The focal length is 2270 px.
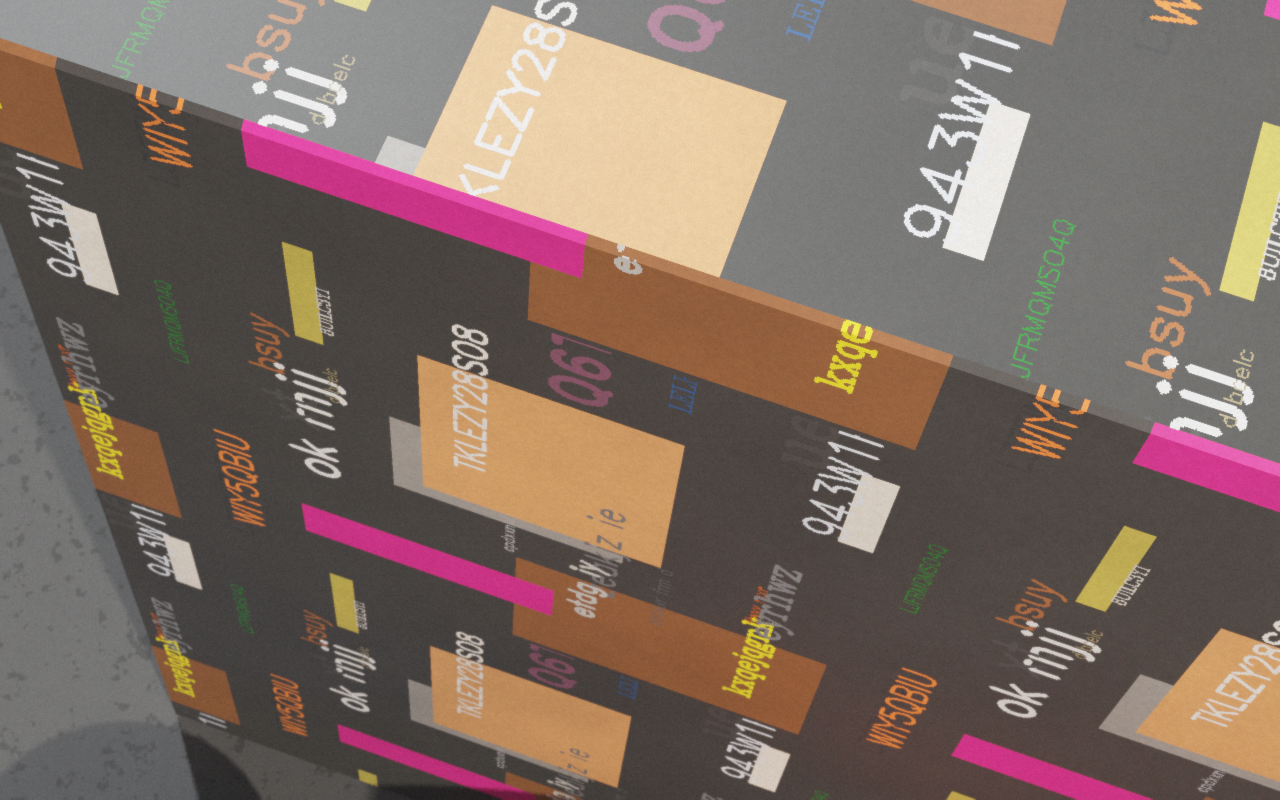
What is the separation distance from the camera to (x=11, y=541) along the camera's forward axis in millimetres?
408

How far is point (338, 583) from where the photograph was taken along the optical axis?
1.017ft

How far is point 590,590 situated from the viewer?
0.281m

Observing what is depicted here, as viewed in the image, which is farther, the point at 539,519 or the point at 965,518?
the point at 539,519

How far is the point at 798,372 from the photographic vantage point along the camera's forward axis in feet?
0.709

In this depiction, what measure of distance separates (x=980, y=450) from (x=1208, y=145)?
3.7 cm

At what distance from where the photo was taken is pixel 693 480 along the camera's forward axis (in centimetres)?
24.4

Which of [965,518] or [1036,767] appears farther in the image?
[1036,767]

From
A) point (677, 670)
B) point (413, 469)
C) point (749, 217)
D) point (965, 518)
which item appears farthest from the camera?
point (677, 670)

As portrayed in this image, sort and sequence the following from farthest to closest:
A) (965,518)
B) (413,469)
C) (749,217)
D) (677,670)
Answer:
(677,670) → (413,469) → (965,518) → (749,217)

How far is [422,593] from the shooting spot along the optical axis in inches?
11.90

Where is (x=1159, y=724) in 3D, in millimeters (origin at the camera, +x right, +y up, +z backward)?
(59, -37, -259)

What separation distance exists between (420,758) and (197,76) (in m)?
0.179

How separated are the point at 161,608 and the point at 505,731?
56mm

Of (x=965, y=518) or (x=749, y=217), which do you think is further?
(x=965, y=518)

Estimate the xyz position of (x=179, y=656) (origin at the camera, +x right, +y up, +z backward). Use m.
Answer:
(-0.074, -0.041, -0.364)

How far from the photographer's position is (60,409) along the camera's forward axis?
42.0cm

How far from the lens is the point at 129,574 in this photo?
0.337 metres

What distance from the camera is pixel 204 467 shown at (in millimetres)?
289

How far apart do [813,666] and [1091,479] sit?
0.234 feet

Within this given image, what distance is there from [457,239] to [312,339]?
0.118ft

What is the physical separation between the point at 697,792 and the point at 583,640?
49 millimetres

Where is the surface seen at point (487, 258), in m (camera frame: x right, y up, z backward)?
(-0.015, 0.014, -0.217)
